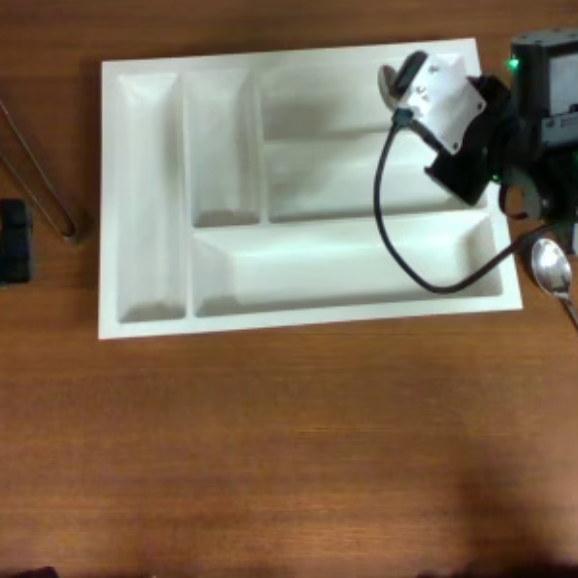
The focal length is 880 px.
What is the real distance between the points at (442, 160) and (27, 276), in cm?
35.6
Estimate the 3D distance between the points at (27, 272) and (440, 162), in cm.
35.3
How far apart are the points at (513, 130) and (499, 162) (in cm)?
2.9
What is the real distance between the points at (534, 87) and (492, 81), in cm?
10.1
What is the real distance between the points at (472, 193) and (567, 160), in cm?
16.7
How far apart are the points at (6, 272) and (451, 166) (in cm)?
38.1
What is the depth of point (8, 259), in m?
0.70
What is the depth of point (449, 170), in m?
0.76
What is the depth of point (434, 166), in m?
0.75
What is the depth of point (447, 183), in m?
0.76
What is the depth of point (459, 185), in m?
0.77
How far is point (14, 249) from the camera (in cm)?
69.6
